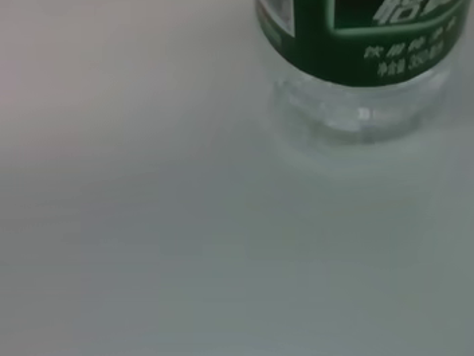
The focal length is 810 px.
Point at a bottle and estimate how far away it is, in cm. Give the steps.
Position in the image: (360, 51)
Edge pixels: (267, 57), (453, 57)
Span in the image = 453 − 267 = 186 px
Real span ≈ 5.1 cm
Distance from the camera = focal length × real span ÷ span in the image = 810 × 5.1 ÷ 186 = 22.2 cm
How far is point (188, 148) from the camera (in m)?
0.241
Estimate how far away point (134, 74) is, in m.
0.249
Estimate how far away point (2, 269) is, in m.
0.224
